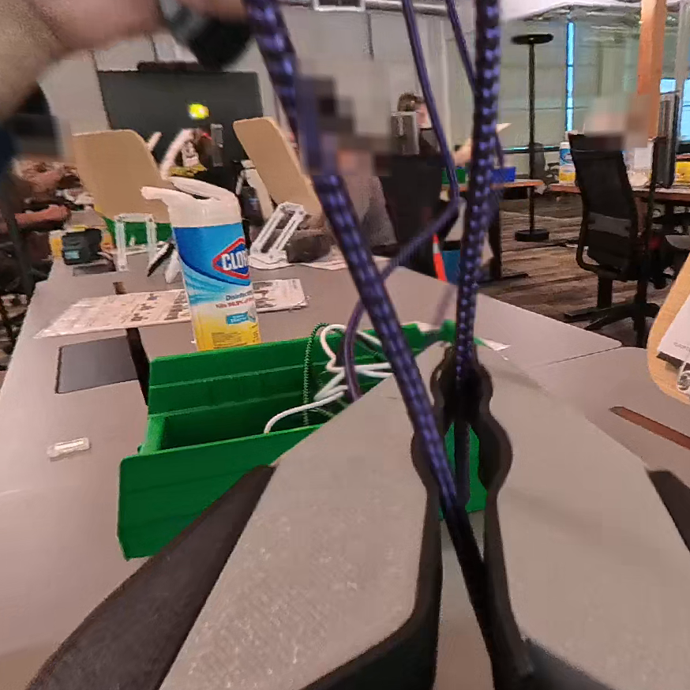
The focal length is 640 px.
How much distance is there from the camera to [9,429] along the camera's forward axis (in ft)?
2.533

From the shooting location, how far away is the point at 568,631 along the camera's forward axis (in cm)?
6.4

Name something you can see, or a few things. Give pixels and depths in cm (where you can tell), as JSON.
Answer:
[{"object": "wipes canister", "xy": [215, 267], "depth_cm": 83.8}, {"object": "green bin", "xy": [231, 431]}]

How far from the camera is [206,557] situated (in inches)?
3.25

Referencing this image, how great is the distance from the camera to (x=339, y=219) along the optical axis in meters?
0.089

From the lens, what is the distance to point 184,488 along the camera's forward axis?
421 millimetres

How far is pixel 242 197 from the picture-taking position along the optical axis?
11.233 ft

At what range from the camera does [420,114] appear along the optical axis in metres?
4.544

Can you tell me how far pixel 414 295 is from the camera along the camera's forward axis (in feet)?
4.034
